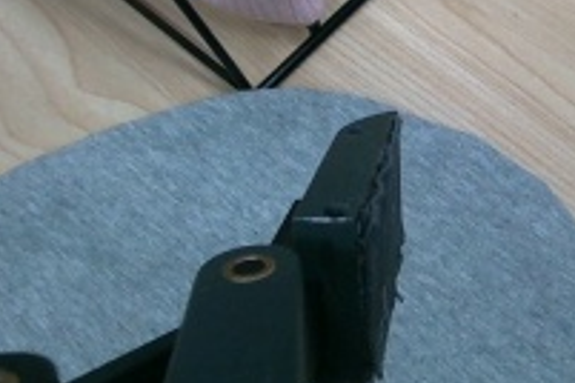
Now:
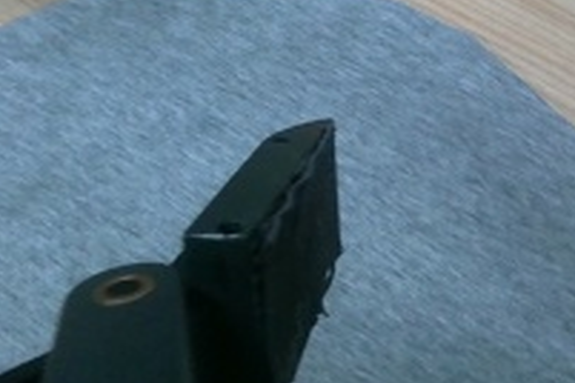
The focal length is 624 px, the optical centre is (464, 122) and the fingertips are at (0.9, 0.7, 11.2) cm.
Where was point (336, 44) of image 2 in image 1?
[429, 173]
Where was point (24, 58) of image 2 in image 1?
[162, 148]
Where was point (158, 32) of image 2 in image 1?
[279, 141]
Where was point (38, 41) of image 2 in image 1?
[176, 135]
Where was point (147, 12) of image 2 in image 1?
[271, 122]
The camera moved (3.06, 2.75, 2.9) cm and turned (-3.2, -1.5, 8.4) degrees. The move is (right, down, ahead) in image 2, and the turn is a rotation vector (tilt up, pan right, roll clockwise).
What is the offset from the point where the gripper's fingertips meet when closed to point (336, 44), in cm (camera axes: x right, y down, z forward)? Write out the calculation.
In image 1: (429, 173)
Lens distortion: small
Corrected for the turn = (429, 173) rotated by (3.2, 1.5, -8.4) degrees = (451, 141)
Shift in x = 451 - 336 = 115 px
Pixels from centre = 451 - 464 = -13 px
Depth = (focal length * move right - pixels from centre * move ahead) / shift = (624 * 3.06 - (-13) * 2.9) / 115 = (1909.44 - (-37.7)) / 115 = 1947.14 / 115 = 16.9 cm
Right of the camera = (x - centre x) * depth / focal length = (336 - 464) * 16.9 / 624 = -3.5 cm
Down from the camera = (y - centre y) * depth / focal length = (44 - 122) * 16.9 / 624 = -2.1 cm
From the fingertips = (right, down, depth) - fingertips = (-3.5, -2.1, 16.9) - (0.9, 0.7, 11.2) = (-4.4, -2.8, 5.7) cm
Is that point where the fingertips would close? no
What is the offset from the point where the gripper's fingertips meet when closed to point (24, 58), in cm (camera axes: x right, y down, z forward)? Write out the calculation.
In image 1: (162, 148)
Lens distortion: small
Corrected for the turn = (162, 148) rotated by (3.2, 1.5, -8.4) degrees = (187, 155)
Shift in x = 187 - 24 = 163 px
Pixels from centre = 187 - 464 = -277 px
Depth = (focal length * move right - pixels from centre * move ahead) / shift = (624 * 3.06 - (-277) * 2.9) / 163 = (1909.44 - (-803.3)) / 163 = 2712.74 / 163 = 16.6 cm
Right of the camera: about -11.9 cm
Down from the camera: about -1.7 cm
From the fingertips = (right, down, depth) - fingertips = (-11.9, -1.7, 16.6) - (0.9, 0.7, 11.2) = (-12.8, -2.4, 5.4) cm
Is that point where the fingertips would close? no
